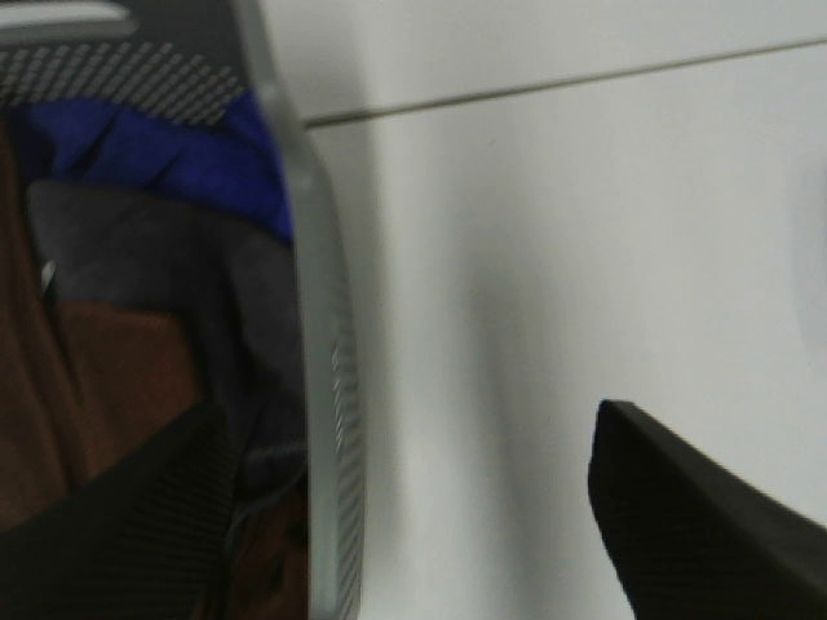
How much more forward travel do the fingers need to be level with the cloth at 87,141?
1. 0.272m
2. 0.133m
1. 0.272m
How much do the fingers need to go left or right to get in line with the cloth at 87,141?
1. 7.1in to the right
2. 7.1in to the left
2. 7.1in to the left
